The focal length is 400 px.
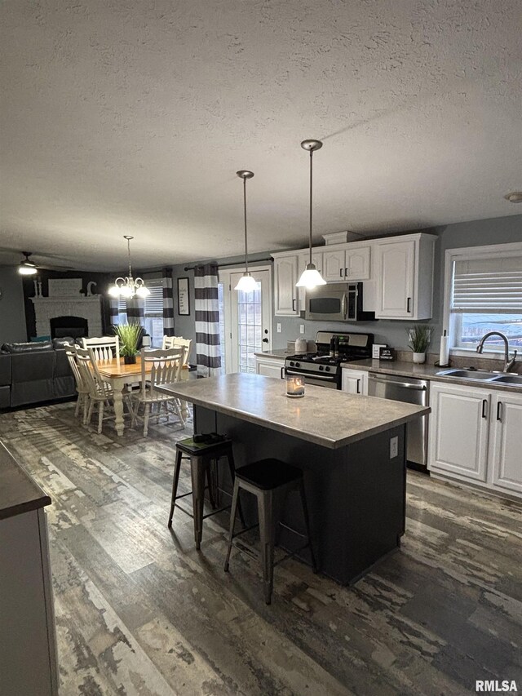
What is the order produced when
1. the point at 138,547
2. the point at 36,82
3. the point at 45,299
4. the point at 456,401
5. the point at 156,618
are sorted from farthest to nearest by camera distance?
1. the point at 45,299
2. the point at 456,401
3. the point at 138,547
4. the point at 156,618
5. the point at 36,82

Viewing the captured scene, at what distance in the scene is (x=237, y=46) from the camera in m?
1.30

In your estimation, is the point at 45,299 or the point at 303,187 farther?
the point at 45,299

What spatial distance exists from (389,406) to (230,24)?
6.41ft

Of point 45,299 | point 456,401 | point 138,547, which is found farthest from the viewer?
point 45,299

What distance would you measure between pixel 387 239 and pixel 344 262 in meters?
0.55

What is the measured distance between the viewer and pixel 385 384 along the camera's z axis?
3.69 metres

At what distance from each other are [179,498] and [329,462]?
1.42 metres

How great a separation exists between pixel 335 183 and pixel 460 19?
1.58 metres

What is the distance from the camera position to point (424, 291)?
3908 mm

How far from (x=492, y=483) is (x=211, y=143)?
310cm

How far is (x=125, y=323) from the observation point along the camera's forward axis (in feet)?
32.2

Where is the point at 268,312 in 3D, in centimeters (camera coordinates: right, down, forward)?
(11, -50, 582)

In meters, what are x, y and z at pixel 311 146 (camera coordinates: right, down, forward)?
(0.26, -1.03, 2.08)

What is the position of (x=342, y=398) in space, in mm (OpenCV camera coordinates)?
(529, 327, 2615)

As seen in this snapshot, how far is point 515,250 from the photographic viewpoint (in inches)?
137

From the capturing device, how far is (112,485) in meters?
3.33

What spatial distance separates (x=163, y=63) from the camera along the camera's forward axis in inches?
54.7

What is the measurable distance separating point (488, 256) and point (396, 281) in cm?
81

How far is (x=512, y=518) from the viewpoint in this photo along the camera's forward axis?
282 centimetres

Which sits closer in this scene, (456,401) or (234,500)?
(234,500)

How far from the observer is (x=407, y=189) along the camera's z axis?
2822mm
